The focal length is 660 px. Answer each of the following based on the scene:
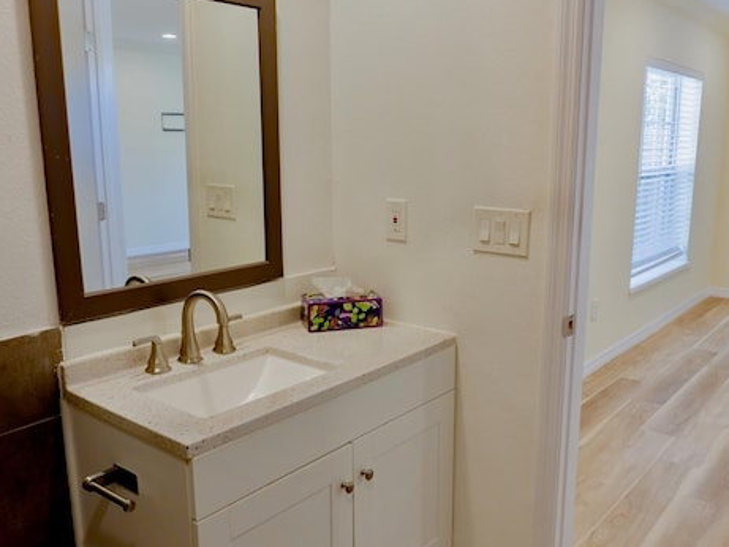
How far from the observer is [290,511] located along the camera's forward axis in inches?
58.7

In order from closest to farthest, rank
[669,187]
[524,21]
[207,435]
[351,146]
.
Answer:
[207,435]
[524,21]
[351,146]
[669,187]

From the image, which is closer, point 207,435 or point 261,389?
point 207,435

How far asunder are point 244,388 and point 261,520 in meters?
0.43

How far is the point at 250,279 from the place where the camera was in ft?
6.36

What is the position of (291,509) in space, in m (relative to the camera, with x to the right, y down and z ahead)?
(-0.16, 0.53, 1.49)

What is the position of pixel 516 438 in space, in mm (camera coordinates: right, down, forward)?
(426, 463, 1835)

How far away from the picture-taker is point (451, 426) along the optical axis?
1953 mm

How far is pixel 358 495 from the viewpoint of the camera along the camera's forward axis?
5.47ft

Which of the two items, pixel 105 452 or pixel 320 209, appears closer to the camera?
pixel 105 452

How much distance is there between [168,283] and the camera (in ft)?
5.71

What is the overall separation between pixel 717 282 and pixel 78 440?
580 cm

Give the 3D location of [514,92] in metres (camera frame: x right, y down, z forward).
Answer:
(0.39, -0.47, 1.70)

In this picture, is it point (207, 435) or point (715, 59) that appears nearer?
point (207, 435)

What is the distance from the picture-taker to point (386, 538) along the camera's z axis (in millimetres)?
1780

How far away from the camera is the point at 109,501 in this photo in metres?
1.51

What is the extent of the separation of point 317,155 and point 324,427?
2.97 feet

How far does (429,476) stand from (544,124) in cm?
103

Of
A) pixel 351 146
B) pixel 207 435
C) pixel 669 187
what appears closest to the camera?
pixel 207 435

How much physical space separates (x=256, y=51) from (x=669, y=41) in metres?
3.44

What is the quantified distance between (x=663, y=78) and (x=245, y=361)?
3.77m

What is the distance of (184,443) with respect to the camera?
126 cm

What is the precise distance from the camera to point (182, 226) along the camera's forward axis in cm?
179
